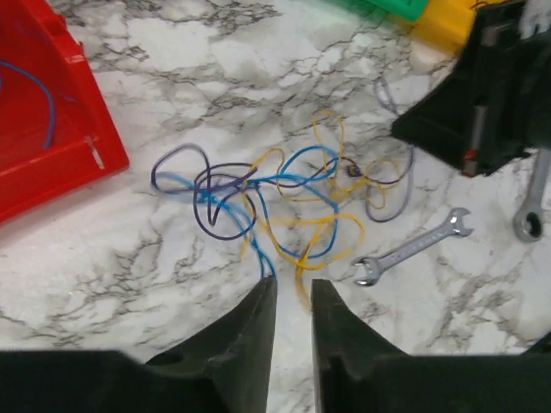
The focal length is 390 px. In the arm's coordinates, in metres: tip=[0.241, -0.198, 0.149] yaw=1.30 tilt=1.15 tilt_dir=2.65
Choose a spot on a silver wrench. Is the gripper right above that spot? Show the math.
Silver wrench: pixel (453, 226)
Going straight down, the gripper lands at: (220, 306)
Error right in the picture ≈ 0.219 m
Error up in the picture ≈ 0.078 m
Picture right, in the arm's axes = (cos(yaw), sin(yaw)) = (cos(1.30), sin(1.30)) = (0.267, 0.964)
Picture up, in the arm's axes = (-sin(yaw), cos(yaw)) = (-0.964, 0.267)
Move = error right × picture right + error up × picture up = 0.219 × (0.267, 0.964) + 0.078 × (-0.964, 0.267) = (-0.017, 0.232) m
Target = tip + move = (0.241, -0.198) + (-0.017, 0.232) = (0.224, 0.034) m
Distance to move = √((-0.017)² + 0.232²) = 0.233 m
Lined up (within 0.02 m)? 0.233 ≥ 0.02, so no
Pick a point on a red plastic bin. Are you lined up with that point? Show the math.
Red plastic bin: pixel (84, 152)
Going straight down, the gripper lands at: (220, 306)
Error right in the picture ≈ -0.088 m
Error up in the picture ≈ 0.078 m
Picture right, in the arm's axes = (cos(yaw), sin(yaw)) = (cos(1.30), sin(1.30)) = (0.267, 0.964)
Picture up, in the arm's axes = (-sin(yaw), cos(yaw)) = (-0.964, 0.267)
Move = error right × picture right + error up × picture up = -0.088 × (0.267, 0.964) + 0.078 × (-0.964, 0.267) = (-0.099, -0.064) m
Target = tip + move = (0.241, -0.198) + (-0.099, -0.064) = (0.142, -0.262) m
Distance to move = √((-0.099)² + (-0.064)²) = 0.118 m
Lined up (within 0.02 m)? 0.118 ≥ 0.02, so no
